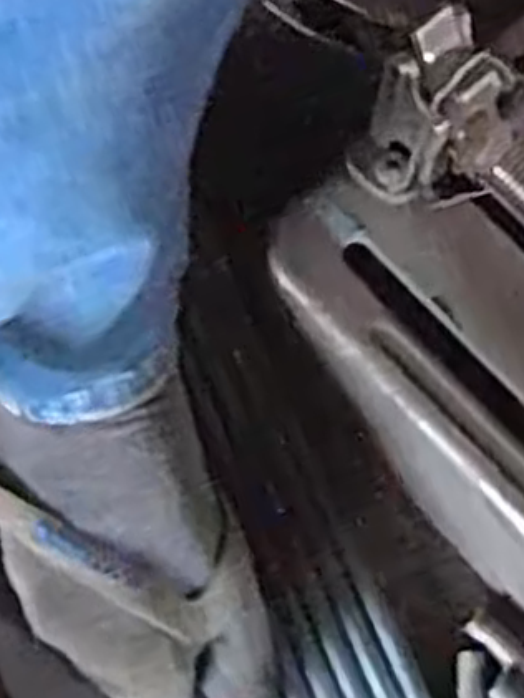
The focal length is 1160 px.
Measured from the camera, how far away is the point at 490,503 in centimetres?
47.2

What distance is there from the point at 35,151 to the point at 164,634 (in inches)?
11.28

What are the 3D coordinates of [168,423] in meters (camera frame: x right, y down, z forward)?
(-0.038, 0.031, 0.471)

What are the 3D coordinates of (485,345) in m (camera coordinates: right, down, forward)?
(0.093, -0.001, 0.486)

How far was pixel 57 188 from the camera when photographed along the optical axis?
226 millimetres

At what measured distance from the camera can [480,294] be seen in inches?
19.58

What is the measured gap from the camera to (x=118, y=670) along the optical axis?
46.1 cm

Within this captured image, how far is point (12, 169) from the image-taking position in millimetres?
212

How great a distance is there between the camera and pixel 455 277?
1.632 feet

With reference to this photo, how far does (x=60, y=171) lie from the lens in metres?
0.219

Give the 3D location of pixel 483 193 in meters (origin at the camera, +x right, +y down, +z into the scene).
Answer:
(0.094, -0.066, 0.501)

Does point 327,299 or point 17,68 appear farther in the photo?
point 327,299

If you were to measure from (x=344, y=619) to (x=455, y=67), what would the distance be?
0.772 feet

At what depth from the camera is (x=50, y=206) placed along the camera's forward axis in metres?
0.235

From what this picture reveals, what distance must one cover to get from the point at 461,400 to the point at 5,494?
0.628ft

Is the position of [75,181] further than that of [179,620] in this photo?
No

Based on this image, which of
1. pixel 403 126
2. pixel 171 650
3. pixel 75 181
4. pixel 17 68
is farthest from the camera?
pixel 403 126

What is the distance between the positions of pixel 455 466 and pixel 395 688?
10.4cm

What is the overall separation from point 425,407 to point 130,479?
124 mm

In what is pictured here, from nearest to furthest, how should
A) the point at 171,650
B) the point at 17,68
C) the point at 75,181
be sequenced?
1. the point at 17,68
2. the point at 75,181
3. the point at 171,650

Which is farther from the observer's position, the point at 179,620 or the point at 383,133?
the point at 383,133

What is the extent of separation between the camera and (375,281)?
501 mm

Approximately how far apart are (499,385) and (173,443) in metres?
0.139
